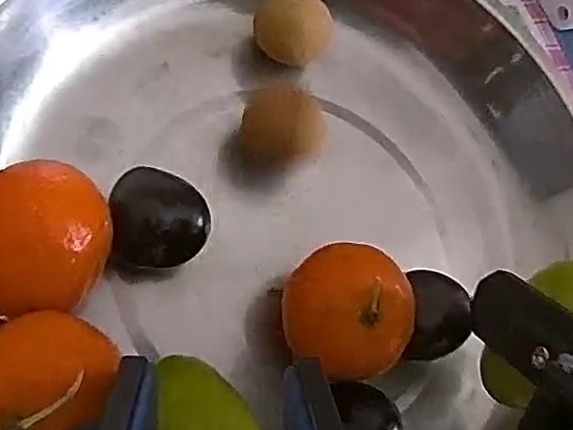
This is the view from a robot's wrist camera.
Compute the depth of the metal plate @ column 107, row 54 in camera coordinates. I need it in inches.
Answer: 7.4in
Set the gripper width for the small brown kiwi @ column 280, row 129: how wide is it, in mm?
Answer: 26mm
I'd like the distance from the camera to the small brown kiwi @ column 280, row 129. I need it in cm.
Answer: 18.6cm
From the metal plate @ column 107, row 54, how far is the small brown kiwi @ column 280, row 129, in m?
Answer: 0.057m
